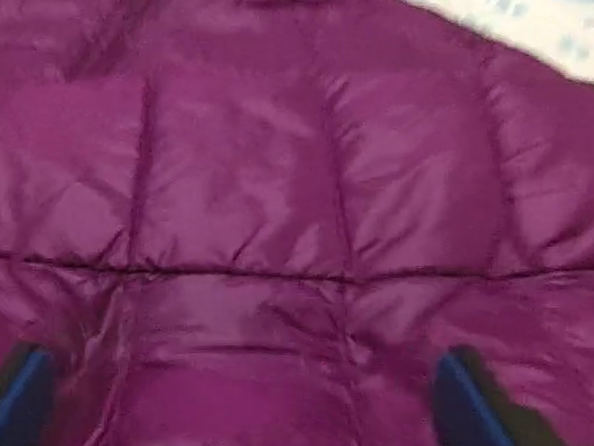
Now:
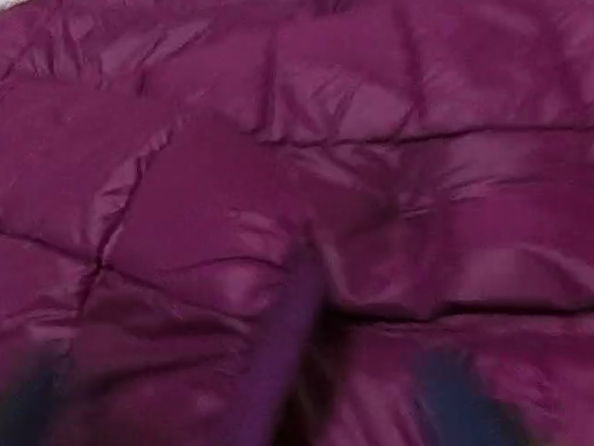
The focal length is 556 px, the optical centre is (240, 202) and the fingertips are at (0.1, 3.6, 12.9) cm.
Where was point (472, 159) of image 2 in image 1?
[185, 310]
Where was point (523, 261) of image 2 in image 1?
out of view
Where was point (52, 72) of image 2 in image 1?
out of view
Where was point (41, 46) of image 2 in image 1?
out of view
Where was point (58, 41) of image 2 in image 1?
out of view
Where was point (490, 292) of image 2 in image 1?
out of view
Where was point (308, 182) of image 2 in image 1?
out of view
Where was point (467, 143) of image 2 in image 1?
[183, 286]
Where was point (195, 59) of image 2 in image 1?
out of view
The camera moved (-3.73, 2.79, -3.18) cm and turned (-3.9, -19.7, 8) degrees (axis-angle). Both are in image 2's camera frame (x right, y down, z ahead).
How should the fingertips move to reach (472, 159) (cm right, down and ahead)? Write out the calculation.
In image 1: (185, 310)
Lens distortion: significant, but it mostly cancels in the depth
Without the rotation = (185, 310) rotated by (3.9, 19.7, -8) degrees = (392, 267)
Parallax in y = 267 - 159 = 108 px
Pixels from centre = 267 - 202 = 65 px
Depth = (focal length * move down - pixels from centre * move ahead) / parallax = (556 * 2.79 - 65 * (-3.18)) / 108 = (1551.24 - (-206.7)) / 108 = 1757.94 / 108 = 16.3 cm
Right of the camera ~ 7.3 cm
Down from the camera ~ -1.3 cm
From the fingertips = (right, down, depth) - fingertips = (7.3, -1.3, 16.3) - (0.1, 3.6, 12.9) = (7.2, -4.9, 3.4) cm
Between the fingers? no
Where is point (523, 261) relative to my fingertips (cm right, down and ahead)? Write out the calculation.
In image 1: out of view, so can't triangulate
Depth ~ 12.8 cm
Right of the camera ~ 7.2 cm
Down from the camera ~ 1.5 cm
From the fingertips = (right, down, depth) - fingertips = (7.2, 1.5, 12.8) - (0.1, 3.6, 12.9) = (7.1, -2.1, -0.1) cm
Between the fingers? no
